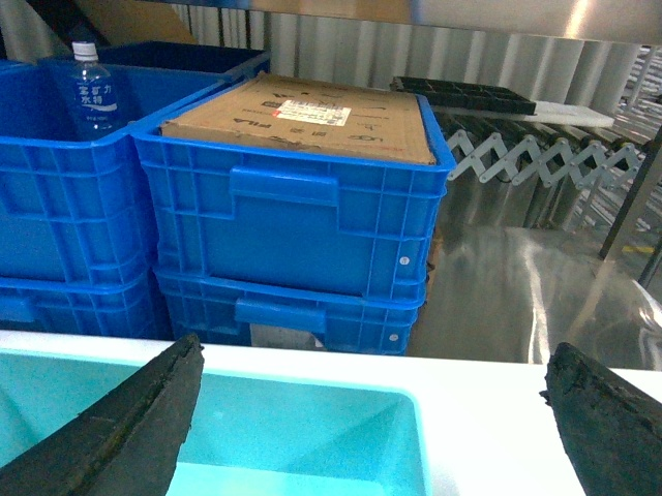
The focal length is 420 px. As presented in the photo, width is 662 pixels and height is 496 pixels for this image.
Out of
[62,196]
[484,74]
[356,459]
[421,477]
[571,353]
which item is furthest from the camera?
[484,74]

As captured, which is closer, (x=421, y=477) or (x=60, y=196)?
(x=421, y=477)

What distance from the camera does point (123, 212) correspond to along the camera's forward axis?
0.424 metres

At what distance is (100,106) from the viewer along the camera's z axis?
25.77 inches

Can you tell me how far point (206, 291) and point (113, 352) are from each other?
113 mm

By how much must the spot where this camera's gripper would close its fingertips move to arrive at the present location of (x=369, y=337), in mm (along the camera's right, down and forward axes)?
(30, 72, 392)

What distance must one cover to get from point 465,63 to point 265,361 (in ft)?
5.857

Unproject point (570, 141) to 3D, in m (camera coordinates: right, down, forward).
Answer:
(0.747, -0.375, 1.313)

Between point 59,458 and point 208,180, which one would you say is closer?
point 59,458

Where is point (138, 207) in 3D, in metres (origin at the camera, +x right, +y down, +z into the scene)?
(-0.216, -0.055, 0.448)

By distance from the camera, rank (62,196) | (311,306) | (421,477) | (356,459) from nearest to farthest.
(421,477), (356,459), (62,196), (311,306)

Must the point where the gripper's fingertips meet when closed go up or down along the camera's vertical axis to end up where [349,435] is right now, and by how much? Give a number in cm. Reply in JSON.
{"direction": "down", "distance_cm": 10.9}

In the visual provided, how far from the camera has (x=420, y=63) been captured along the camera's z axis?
6.029ft

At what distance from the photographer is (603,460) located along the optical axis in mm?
82

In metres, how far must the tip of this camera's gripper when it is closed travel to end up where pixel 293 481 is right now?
0.277

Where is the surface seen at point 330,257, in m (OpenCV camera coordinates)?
(-0.007, 0.000, 0.447)

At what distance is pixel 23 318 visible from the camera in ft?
1.472

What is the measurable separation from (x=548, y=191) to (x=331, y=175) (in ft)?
4.079

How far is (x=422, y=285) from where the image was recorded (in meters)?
0.471

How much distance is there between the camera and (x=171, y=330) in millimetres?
566

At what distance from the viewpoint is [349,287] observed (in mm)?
466

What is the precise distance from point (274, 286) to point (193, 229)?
0.107m

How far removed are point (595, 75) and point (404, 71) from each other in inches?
33.82

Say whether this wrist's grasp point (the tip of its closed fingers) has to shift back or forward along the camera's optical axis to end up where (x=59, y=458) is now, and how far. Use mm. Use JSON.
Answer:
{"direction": "back", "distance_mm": 39}

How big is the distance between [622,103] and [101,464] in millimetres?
2375

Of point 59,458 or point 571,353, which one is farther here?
point 571,353

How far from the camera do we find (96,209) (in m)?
0.399
